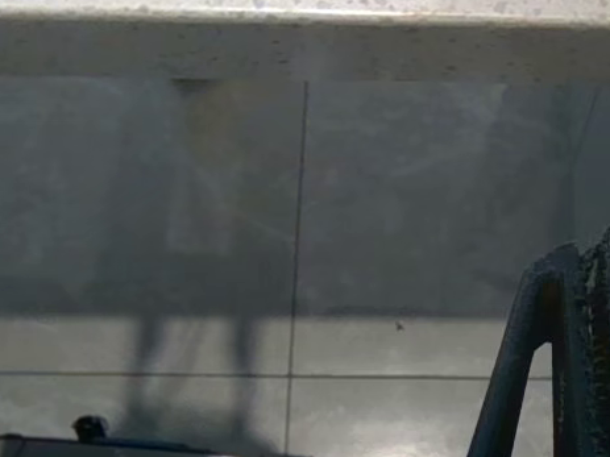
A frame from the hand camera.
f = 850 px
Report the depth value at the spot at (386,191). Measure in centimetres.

111.4

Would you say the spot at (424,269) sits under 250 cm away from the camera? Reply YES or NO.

YES

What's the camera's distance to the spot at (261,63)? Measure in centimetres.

26.3

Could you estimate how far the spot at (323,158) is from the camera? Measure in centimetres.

114.5

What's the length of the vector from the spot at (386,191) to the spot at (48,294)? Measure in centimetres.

43.6

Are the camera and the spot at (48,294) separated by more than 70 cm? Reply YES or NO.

YES

